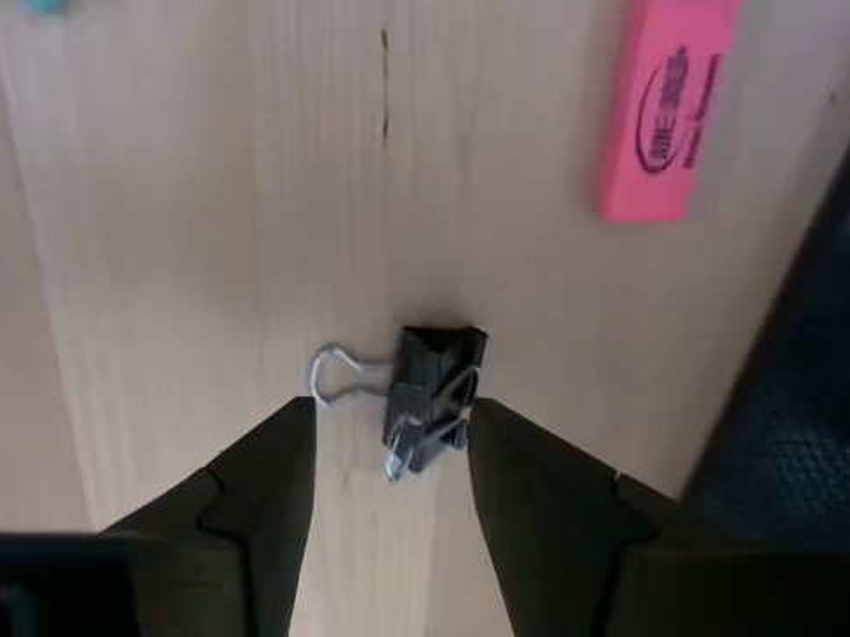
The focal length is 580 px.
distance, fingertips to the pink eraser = 90 millimeters.
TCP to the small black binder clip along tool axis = 29 millimeters.
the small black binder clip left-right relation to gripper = Right.
